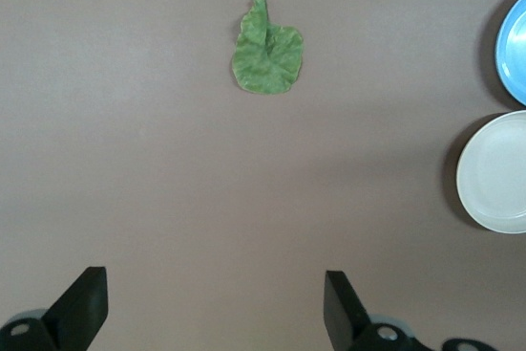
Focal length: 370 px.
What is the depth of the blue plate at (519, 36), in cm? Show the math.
Physical size ≈ 14.5 cm
Opposite edges: (518, 0), (518, 100)
Apparent size = 100 - 0 = 100 px
Distance from the camera = focal length · physical size / apparent size = 370 · 14.5 / 100 = 53.6 cm
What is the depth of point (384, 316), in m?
0.643
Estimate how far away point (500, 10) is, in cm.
55.5
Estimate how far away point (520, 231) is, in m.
0.590
